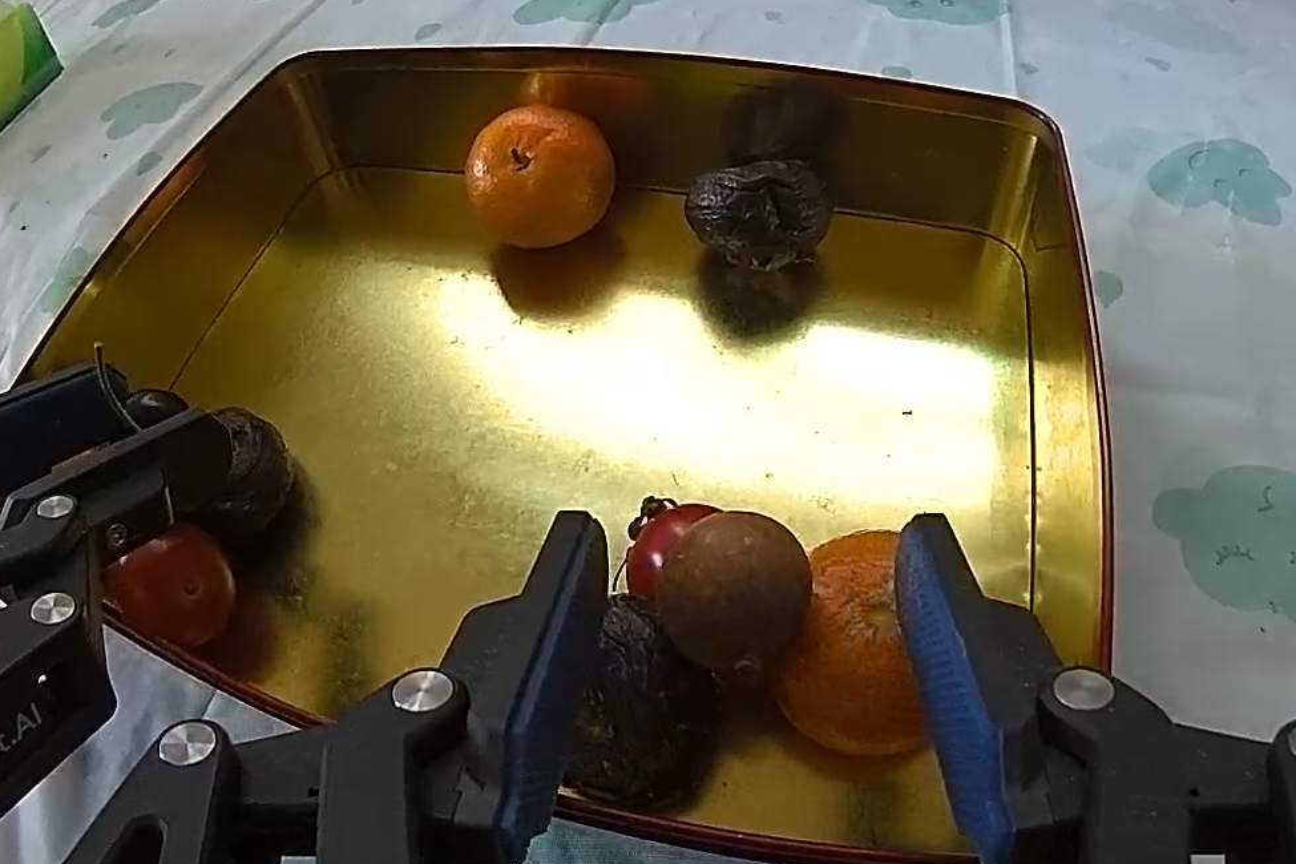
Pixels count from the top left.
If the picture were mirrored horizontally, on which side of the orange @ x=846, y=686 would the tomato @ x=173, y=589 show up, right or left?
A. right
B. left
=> A. right
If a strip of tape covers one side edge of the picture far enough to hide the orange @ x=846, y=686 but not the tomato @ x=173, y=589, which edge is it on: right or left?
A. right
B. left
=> A. right
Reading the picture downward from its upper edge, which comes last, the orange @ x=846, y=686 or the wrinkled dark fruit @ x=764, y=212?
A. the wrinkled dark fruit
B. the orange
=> B. the orange
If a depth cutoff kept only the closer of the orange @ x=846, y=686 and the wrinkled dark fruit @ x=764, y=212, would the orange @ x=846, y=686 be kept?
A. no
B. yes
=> B. yes
